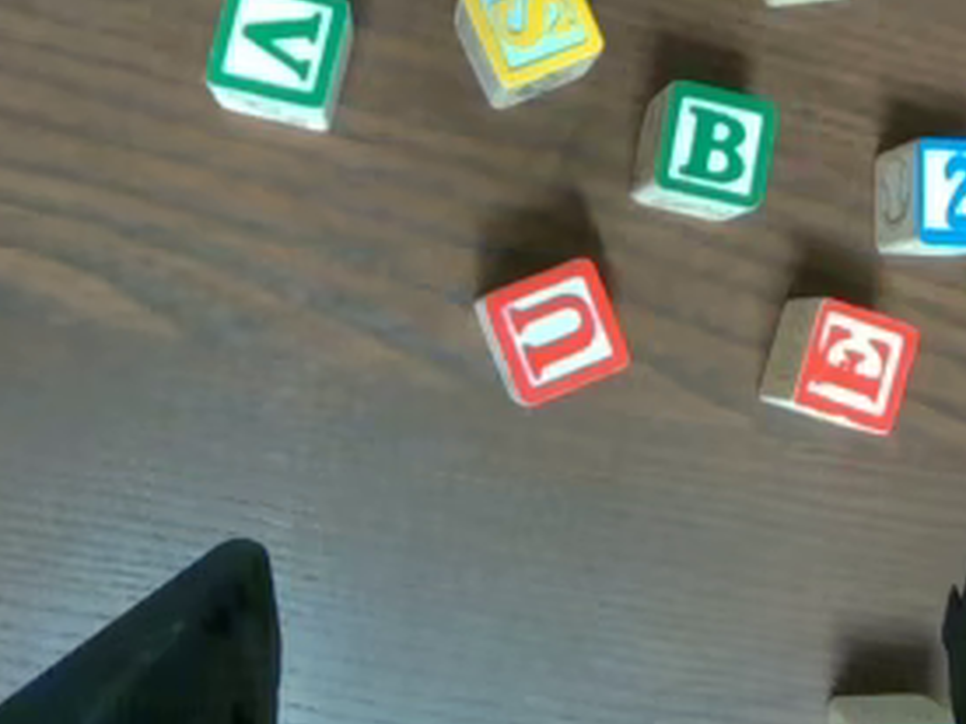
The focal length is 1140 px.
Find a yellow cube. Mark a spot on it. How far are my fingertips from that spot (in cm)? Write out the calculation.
Where the fingertips would meet: at (596, 609), depth ≈ 9.5 cm
Yellow cube: at (533, 36), depth ≈ 29.8 cm
Ahead = object depth − fingertip depth = 29.8 − 9.5 = 20.3 cm
Right of the fingertips ≈ -1.8 cm
Down from the fingertips ≈ -7.8 cm
Straight-line distance = √(ahead² + right² + down²) = √(20.3² + (-1.8)² + (-7.8)²) = 21.8 cm
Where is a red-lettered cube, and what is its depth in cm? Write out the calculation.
Position in the image: (554, 341)
Edges: (496, 357), (610, 311)
Apparent size = √((610 − 496)² + (357 − 311)²) = 123 px
Actual size ≈ 3.1 cm
Distance from the camera = focal length × actual size / apparent size = 1140 × 3.1 / 123 = 28.7 cm
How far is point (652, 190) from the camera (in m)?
0.308
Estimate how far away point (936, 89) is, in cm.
35.1
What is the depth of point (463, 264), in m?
0.318
